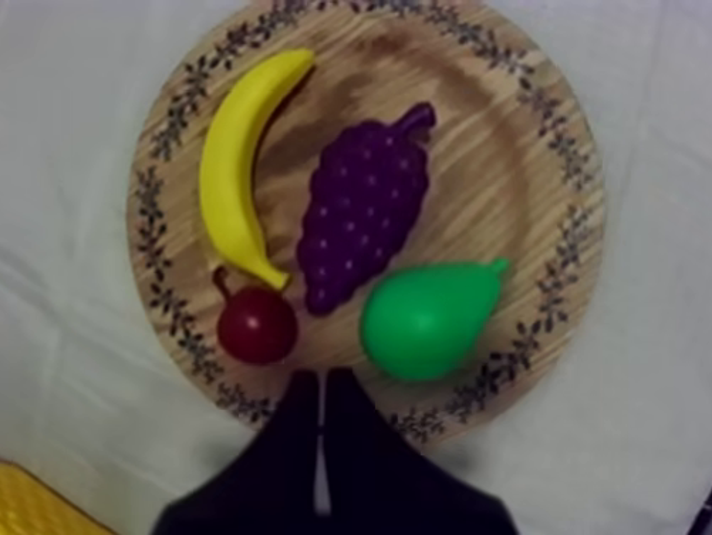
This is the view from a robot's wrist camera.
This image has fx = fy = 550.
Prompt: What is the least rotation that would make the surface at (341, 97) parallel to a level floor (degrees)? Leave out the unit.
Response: 1

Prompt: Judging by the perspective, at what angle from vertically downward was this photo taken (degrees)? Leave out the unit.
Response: 9

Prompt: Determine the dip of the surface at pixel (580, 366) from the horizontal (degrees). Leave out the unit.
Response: 0

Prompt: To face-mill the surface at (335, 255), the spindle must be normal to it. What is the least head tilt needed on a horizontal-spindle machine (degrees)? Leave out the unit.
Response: 75

